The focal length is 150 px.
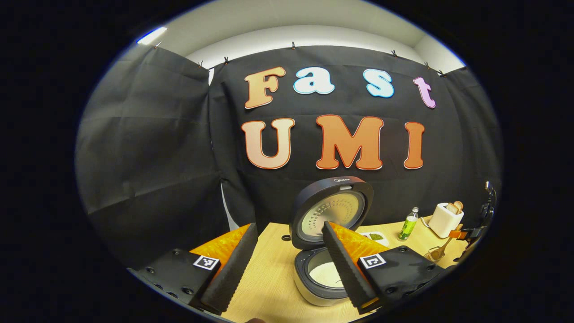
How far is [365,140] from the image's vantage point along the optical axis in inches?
25.84

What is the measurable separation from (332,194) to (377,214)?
674 millimetres

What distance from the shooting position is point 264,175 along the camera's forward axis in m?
0.883

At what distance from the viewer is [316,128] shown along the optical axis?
719 mm

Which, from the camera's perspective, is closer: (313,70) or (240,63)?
(313,70)

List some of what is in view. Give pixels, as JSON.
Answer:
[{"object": "rice cooker", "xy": [329, 251]}]

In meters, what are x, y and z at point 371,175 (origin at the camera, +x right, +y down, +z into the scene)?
(0.465, 0.074, 0.680)

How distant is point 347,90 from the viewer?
0.657m

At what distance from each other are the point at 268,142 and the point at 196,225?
737 millimetres

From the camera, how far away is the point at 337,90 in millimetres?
674

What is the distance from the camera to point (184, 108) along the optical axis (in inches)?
26.36

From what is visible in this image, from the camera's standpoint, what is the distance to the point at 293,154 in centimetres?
78.3

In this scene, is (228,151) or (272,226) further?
(228,151)

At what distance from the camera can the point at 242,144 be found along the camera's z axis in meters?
0.905

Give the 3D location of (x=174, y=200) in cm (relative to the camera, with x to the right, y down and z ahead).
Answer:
(-59.0, 22.3, 56.4)

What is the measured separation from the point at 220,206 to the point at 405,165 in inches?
49.65

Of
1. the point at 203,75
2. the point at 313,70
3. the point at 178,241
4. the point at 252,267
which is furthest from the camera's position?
the point at 203,75

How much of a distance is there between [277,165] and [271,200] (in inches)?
11.07
